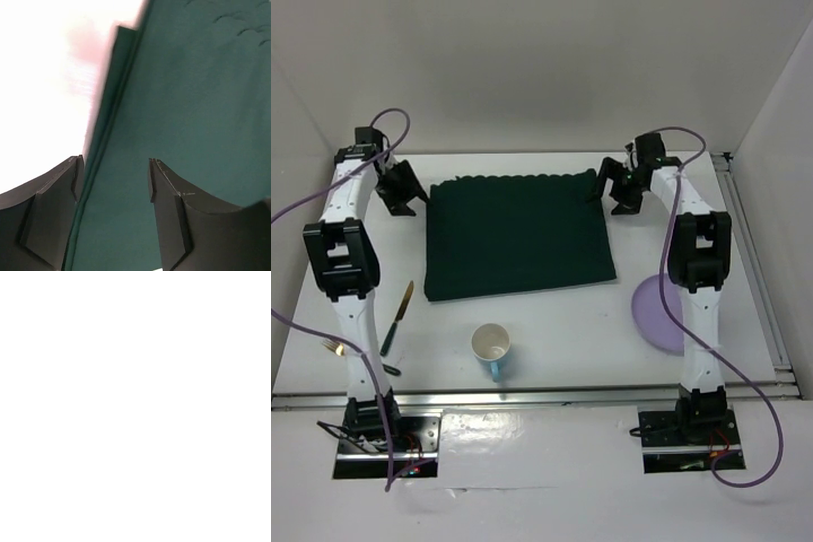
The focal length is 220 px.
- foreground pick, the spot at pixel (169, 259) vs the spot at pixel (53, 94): The spot at pixel (169, 259)
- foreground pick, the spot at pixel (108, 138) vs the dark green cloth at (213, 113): The spot at pixel (108, 138)
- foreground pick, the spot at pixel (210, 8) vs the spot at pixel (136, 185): The spot at pixel (210, 8)
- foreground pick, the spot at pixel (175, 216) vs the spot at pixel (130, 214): The spot at pixel (175, 216)
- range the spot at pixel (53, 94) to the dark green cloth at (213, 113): 15.8 cm
